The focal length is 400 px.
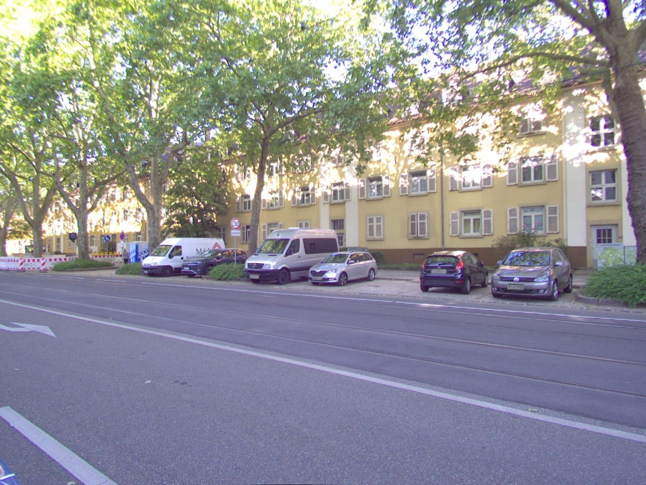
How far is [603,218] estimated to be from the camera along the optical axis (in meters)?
22.8

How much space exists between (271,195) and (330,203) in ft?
22.6

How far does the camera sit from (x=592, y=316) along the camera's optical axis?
347 inches

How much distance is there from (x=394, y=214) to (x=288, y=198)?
1011 centimetres

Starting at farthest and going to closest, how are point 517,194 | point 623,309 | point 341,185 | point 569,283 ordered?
point 341,185
point 517,194
point 569,283
point 623,309

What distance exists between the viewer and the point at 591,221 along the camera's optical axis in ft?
75.7

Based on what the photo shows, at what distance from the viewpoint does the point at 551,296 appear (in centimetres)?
1238

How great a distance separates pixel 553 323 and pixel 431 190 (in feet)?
68.6

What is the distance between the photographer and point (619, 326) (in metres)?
7.76

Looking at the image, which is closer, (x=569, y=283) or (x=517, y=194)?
(x=569, y=283)

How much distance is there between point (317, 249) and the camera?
2040cm

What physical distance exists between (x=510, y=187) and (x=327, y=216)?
1340cm

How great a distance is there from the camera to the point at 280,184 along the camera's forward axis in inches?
1414

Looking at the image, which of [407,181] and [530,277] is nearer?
[530,277]

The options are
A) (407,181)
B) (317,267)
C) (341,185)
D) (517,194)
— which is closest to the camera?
(317,267)

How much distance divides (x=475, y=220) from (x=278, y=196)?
54.6 feet

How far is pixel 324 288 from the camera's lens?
17.1 metres

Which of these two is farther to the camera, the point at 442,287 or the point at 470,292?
the point at 442,287

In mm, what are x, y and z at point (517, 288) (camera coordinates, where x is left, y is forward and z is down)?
(-5759, 12499, 1328)

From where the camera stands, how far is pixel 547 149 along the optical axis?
80.1ft

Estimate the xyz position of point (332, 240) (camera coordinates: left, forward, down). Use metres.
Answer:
(-0.50, 21.78, -0.12)

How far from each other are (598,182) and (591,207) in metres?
6.86

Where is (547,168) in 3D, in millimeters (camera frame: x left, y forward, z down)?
(-12968, 24402, -4157)
